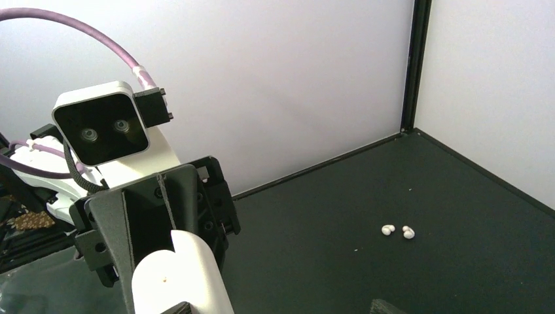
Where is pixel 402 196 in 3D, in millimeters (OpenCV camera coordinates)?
(312, 94, 685)

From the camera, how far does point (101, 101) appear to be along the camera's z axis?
15.9cm

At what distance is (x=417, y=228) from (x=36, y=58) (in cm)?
81.7

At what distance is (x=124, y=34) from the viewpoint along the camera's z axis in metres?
0.532

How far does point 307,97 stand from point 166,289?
0.677 metres

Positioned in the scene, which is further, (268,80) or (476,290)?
(268,80)

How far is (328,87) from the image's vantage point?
75.8 cm

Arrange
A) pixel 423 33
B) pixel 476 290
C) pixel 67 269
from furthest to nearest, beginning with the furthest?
pixel 423 33
pixel 67 269
pixel 476 290

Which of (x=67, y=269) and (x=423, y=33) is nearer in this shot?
(x=67, y=269)

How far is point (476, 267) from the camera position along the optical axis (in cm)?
52.2

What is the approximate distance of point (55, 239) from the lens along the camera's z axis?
76.4 cm

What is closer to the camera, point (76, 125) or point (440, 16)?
point (76, 125)

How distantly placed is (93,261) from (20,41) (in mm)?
519

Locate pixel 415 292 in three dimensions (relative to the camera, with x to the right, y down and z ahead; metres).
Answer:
(0.254, 0.242, 0.506)

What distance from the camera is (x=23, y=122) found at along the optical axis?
0.552 meters

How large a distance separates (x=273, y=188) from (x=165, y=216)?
61.1cm

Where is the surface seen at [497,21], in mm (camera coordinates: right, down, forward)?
(458, -280, 576)

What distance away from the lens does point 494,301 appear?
47.2 centimetres

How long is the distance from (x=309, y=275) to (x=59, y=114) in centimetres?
52.3

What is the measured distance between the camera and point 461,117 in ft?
2.411

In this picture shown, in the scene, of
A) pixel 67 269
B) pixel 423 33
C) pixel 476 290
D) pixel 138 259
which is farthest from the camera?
pixel 423 33

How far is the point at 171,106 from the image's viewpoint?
63.4 cm

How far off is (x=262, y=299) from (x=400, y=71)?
2.333ft
